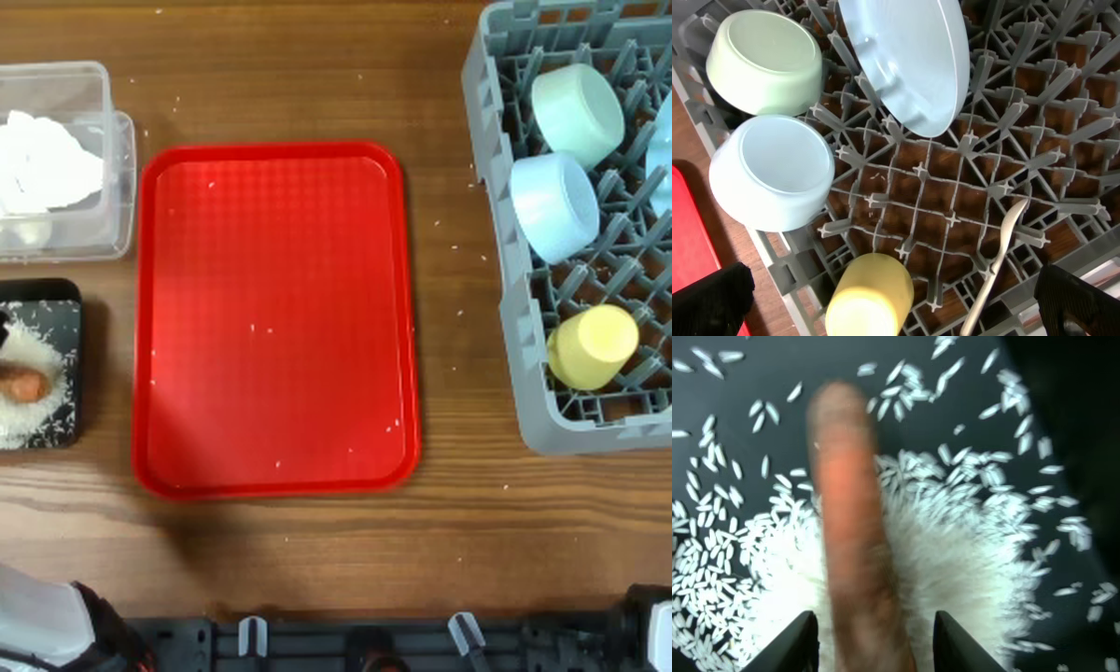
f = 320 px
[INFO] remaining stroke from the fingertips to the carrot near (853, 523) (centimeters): 2.0
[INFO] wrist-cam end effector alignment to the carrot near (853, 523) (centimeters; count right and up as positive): (-0.7, 2.5)
